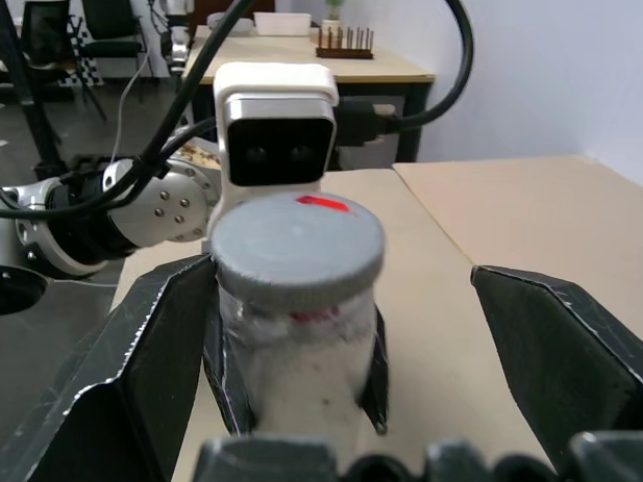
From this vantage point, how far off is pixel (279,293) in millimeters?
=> 88 mm from the camera.
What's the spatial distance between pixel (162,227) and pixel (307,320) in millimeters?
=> I'd say 188 mm.
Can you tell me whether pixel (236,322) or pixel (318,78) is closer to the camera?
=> That's pixel (236,322).
